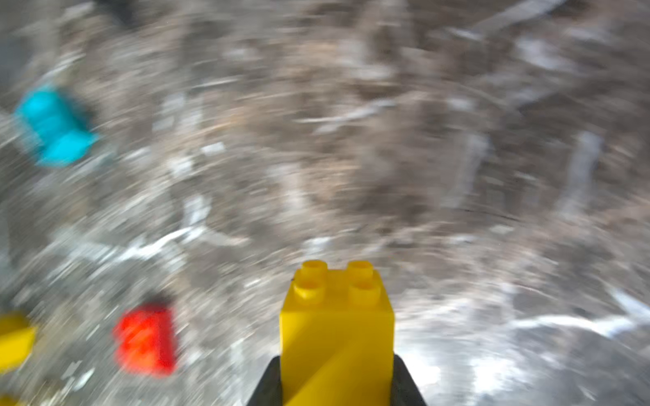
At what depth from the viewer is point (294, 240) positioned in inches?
7.50

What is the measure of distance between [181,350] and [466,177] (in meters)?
0.240

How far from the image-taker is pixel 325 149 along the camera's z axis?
184 millimetres

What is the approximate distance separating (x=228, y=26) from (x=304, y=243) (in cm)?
15.5

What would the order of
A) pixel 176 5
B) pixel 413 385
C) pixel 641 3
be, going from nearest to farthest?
pixel 413 385
pixel 641 3
pixel 176 5

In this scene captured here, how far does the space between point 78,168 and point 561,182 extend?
0.359 m

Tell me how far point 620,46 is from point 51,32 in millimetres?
415

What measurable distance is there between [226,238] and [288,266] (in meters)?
0.053

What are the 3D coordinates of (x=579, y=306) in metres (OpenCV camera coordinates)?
(0.137, 0.052, 0.143)

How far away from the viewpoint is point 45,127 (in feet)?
0.740

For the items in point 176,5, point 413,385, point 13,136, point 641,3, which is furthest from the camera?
point 13,136

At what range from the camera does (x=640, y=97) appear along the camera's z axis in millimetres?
136

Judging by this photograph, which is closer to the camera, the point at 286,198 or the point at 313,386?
the point at 313,386

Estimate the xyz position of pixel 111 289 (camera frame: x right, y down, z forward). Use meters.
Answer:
(-0.184, 0.070, 0.240)

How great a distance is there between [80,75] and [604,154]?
14.93 inches

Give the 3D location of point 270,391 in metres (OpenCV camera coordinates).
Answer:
(-0.015, 0.048, 0.074)

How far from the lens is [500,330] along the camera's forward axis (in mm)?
154

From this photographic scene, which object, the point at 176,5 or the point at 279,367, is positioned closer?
the point at 279,367

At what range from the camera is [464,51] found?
15.9cm

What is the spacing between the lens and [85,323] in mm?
250

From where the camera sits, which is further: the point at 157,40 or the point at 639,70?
the point at 157,40

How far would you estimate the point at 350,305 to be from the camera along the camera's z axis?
0.077 m

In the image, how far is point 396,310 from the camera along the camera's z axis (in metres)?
0.171
